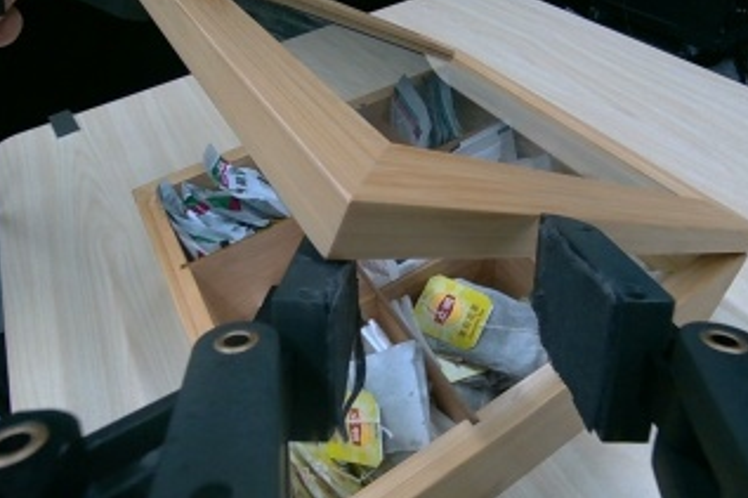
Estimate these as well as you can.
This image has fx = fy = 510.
need width of the yellow tag near <454, 308>
Use millimetres. No need to be exact.

32

